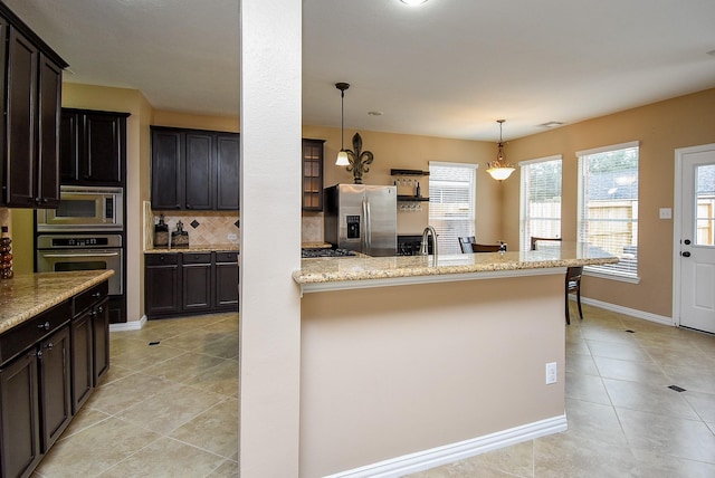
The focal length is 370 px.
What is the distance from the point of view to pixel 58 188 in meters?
2.79

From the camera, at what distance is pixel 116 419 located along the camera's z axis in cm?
246

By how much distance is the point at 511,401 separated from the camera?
2182 mm

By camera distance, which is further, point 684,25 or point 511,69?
point 511,69

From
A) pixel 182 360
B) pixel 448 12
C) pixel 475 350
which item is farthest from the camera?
pixel 182 360

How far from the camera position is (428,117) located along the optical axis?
5.39 meters

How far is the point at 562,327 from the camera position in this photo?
7.57 ft

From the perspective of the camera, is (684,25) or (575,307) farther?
(575,307)

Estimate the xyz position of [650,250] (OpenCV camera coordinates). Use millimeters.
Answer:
(3719, 149, 4754)

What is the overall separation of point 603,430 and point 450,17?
2.94m

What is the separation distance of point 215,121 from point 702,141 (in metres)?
6.05

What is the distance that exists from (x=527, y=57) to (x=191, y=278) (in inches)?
176

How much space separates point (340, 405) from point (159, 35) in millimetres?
3095

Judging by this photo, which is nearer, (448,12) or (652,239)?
(448,12)

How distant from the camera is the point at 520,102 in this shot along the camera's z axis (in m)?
4.65

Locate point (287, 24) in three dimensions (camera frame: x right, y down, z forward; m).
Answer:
(-0.28, -0.85, 1.48)

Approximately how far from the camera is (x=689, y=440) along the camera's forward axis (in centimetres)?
224

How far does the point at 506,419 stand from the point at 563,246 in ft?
4.70

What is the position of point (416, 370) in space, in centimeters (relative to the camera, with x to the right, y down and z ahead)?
(30, 68, 194)

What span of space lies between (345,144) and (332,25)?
3251 millimetres

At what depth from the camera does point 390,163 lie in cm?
631

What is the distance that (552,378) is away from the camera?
7.52 ft

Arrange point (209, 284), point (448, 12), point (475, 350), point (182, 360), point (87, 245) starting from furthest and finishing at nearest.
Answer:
point (209, 284) > point (87, 245) > point (182, 360) > point (448, 12) > point (475, 350)
